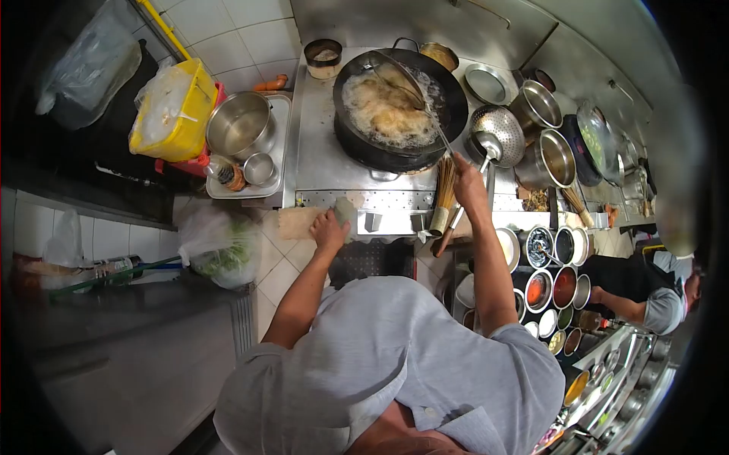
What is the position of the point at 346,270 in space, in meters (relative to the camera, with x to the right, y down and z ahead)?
(-0.048, 0.341, 1.434)

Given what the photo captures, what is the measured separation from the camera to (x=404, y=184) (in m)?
0.81

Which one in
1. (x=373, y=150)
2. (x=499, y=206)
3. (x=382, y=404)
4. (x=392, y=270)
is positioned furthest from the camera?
(x=392, y=270)

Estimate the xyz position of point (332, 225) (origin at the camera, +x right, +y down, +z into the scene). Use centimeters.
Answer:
(-6.5, 2.7, 67.8)

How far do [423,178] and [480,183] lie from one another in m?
0.38

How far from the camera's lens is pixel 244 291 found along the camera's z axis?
1295mm

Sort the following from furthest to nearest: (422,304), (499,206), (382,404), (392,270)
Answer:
(392,270) → (499,206) → (422,304) → (382,404)

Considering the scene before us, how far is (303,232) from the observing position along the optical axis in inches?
29.87

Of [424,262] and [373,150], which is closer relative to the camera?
[373,150]

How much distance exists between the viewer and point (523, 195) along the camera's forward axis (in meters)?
0.78

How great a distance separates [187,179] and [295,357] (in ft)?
5.50

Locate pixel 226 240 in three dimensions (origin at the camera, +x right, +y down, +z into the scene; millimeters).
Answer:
(-694, 130, 1122)

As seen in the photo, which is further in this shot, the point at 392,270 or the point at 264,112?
the point at 392,270

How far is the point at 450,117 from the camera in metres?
0.69

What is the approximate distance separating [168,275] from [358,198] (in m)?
1.33

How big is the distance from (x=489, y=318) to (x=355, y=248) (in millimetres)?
1079

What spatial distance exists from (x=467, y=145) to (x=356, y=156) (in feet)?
1.44

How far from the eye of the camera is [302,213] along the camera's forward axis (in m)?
0.75

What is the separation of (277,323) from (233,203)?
120.5 centimetres

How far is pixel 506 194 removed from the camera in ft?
2.60

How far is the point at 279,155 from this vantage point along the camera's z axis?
2.763 ft

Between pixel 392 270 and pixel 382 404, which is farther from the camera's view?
pixel 392 270

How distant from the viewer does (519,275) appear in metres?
0.73
